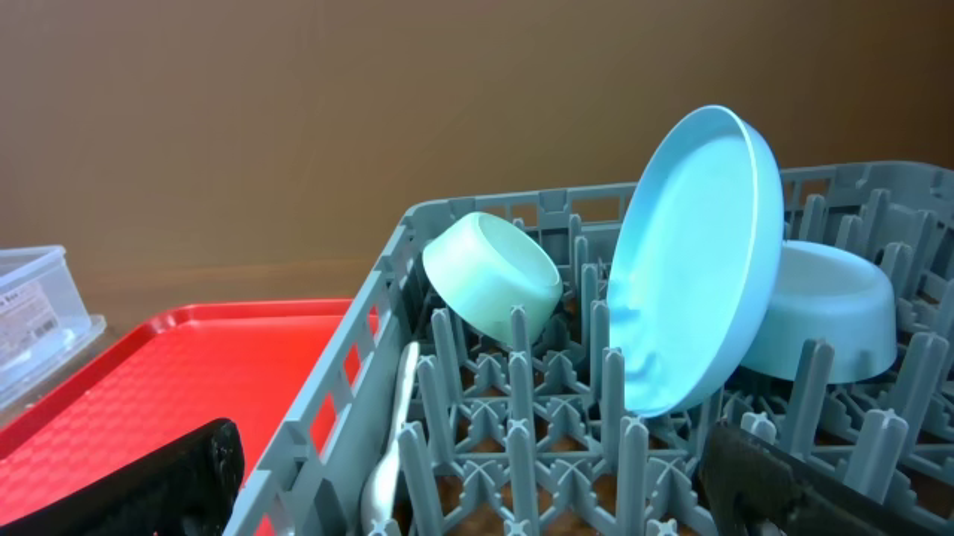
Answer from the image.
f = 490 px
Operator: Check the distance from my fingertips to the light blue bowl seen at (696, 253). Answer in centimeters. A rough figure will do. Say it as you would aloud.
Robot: Twenty-five centimetres
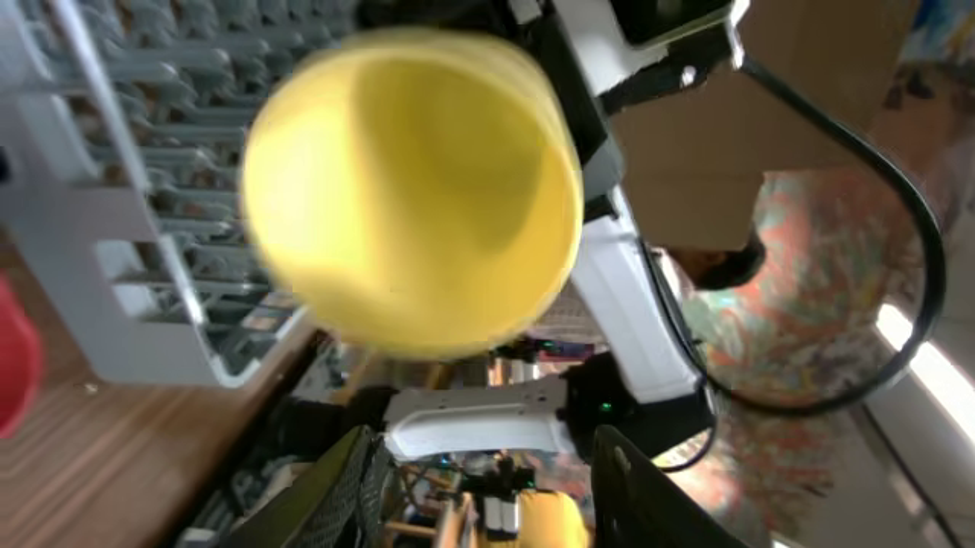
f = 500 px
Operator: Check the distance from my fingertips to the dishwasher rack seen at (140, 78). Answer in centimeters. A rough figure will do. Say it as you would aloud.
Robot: Thirty-four centimetres
